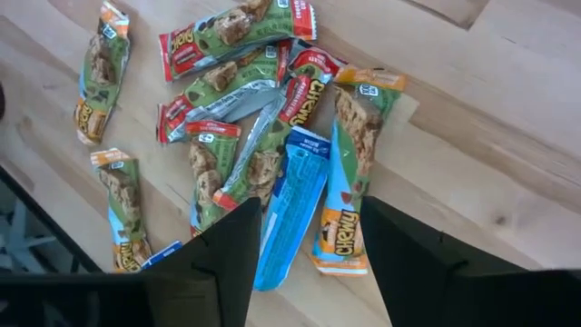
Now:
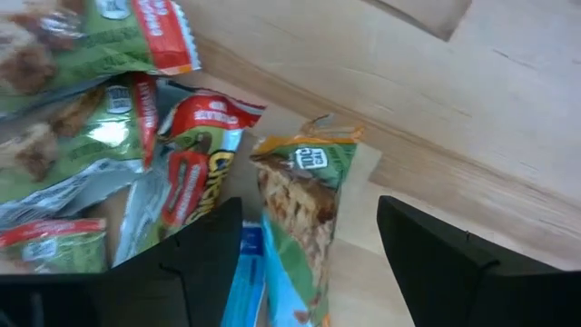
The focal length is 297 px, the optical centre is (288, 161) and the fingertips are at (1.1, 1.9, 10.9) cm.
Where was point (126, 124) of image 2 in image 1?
[272, 63]
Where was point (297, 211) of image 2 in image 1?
[354, 117]
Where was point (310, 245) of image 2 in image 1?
[358, 142]
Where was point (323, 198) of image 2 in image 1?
[372, 112]
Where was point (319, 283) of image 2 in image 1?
[361, 173]
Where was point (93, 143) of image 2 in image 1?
[254, 69]
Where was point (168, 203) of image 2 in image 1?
[283, 107]
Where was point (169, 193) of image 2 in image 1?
[284, 103]
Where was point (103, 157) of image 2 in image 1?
[256, 78]
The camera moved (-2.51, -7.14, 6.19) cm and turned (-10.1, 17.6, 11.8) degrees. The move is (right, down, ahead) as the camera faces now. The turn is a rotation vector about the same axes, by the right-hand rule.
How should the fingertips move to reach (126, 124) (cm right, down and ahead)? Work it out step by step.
Same point in image 1: (272, 63)
Lens distortion: small
With the camera's turn undone = (272, 63) rotated by (10.1, -17.6, -11.8) degrees = (141, 6)
Disparity in y = 6 − 124 = -118 px
Pixels from centre = 6 − 161 = -155 px
Depth = (focal length × move down − pixels from centre × move ahead) / disparity = (297 × (-7.14) − (-155) × 6.19) / (-118) = (-2120.58 − (-959.45)) / (-118) = -1161.13 / (-118) = 9.8 cm
Right of the camera = (x − centre x) × depth / focal length = (126 − 288) × 9.8 / 297 = -5.3 cm
Down from the camera = (y − centre y) × depth / focal length = (124 − 161) × 9.8 / 297 = -1.2 cm
Offset = (right, down, depth) − fingertips = (-5.3, -1.2, 9.8) − (1.1, 1.9, 10.9) = (-6.4, -3.1, -1.1) cm
Between the fingers? no
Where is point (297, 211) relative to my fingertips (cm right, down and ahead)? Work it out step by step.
Same point in image 1: (354, 117)
Lens distortion: small
With the camera's turn undone = (354, 117) rotated by (10.1, -17.6, -11.8) degrees = (247, 59)
Disparity in y = 59 − 211 = -152 px
Pixels from centre = 59 − 161 = -102 px
Depth = (focal length × move down − pixels from centre × move ahead) / disparity = (297 × (-7.14) − (-102) × 6.19) / (-152) = (-2120.58 − (-631.38)) / (-152) = -1489.2 / (-152) = 9.8 cm
Right of the camera = (x − centre x) × depth / focal length = (297 − 288) × 9.8 / 297 = 0.3 cm
Down from the camera = (y − centre y) × depth / focal length = (211 − 161) × 9.8 / 297 = 1.6 cm
Offset = (right, down, depth) − fingertips = (0.3, 1.6, 9.8) − (1.1, 1.9, 10.9) = (-0.8, -0.3, -1.1) cm
Between the fingers? yes
